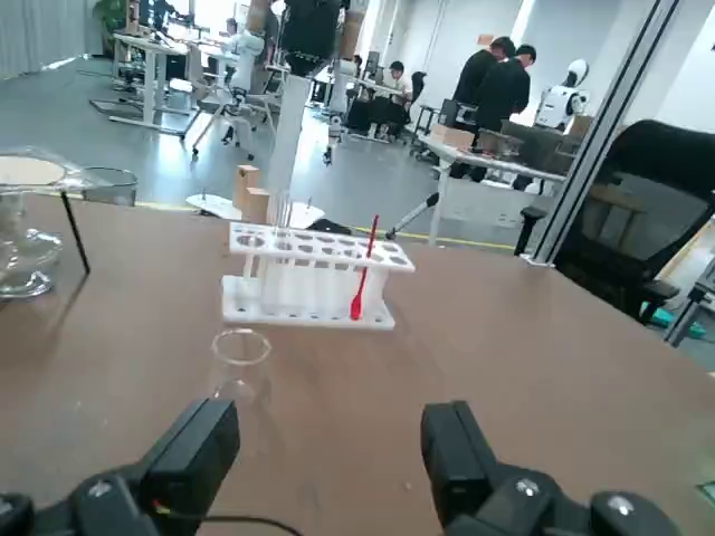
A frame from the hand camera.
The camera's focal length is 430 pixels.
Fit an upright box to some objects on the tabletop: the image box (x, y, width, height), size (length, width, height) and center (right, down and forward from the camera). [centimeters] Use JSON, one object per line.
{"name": "clear glass beaker", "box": [210, 328, 63, 130], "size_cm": [9.2, 5.7, 5.9], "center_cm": [-10.1, 10.6, 37.6]}

